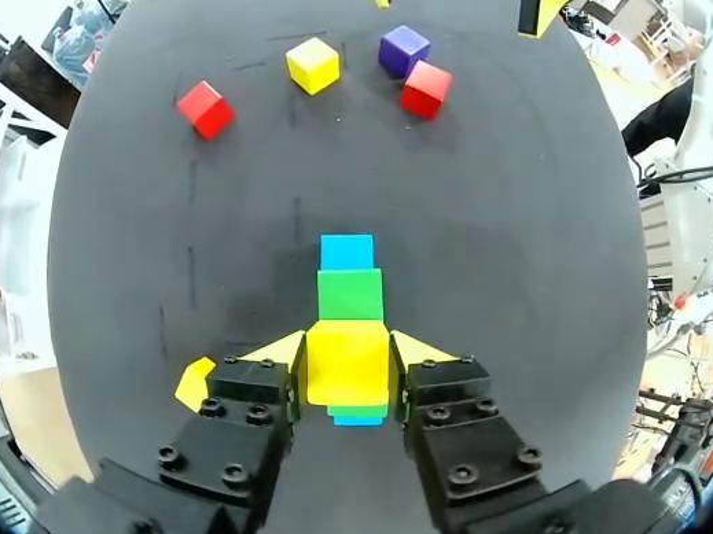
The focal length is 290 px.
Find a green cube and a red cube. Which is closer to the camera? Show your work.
Green cube: at (351, 294), depth ≈ 13.4 cm
Red cube: at (204, 106), depth ≈ 18.5 cm
Compare the depths: 13.4 < 18.5
Answer: green cube
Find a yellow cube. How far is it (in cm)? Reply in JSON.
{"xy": [313, 62], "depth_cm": 19.1}
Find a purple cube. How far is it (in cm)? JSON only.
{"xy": [403, 47], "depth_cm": 19.5}
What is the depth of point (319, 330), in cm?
10.5
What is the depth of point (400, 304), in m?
0.19
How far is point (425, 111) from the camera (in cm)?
21.0
